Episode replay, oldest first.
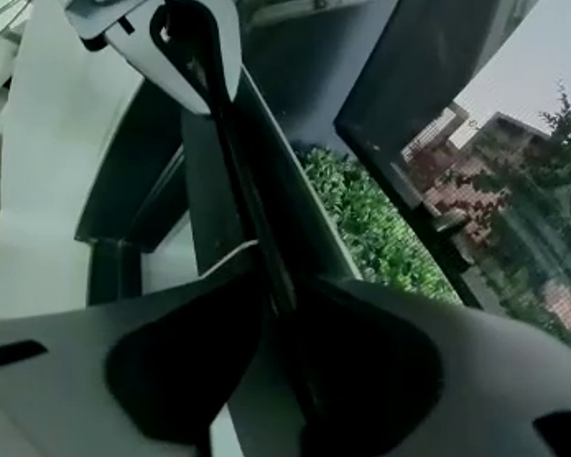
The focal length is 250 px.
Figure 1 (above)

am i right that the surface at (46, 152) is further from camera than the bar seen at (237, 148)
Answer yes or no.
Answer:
yes
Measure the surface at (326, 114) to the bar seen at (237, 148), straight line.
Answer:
approximately 0.517 m
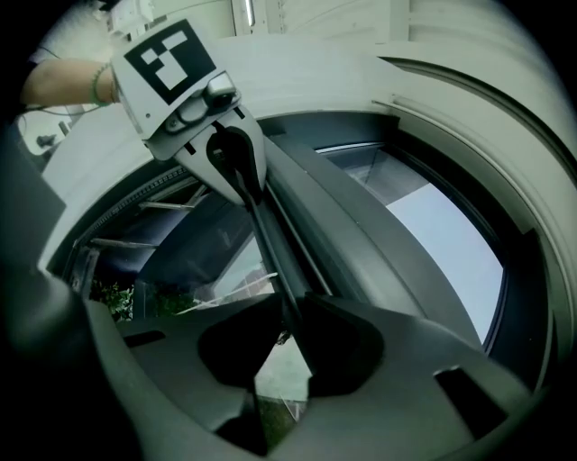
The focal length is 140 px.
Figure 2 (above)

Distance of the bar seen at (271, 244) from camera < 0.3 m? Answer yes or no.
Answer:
yes
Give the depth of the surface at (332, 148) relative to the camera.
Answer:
approximately 0.462 m
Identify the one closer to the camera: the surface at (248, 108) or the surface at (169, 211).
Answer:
the surface at (248, 108)
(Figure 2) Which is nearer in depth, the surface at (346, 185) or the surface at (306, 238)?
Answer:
the surface at (306, 238)
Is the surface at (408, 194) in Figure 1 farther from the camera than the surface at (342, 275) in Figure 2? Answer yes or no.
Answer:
yes
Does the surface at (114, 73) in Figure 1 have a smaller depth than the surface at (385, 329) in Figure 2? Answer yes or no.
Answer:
no
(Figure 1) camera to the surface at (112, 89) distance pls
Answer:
approximately 0.357 m
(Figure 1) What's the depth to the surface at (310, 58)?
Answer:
approximately 0.416 m
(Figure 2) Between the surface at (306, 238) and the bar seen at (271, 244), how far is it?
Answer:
approximately 0.032 m
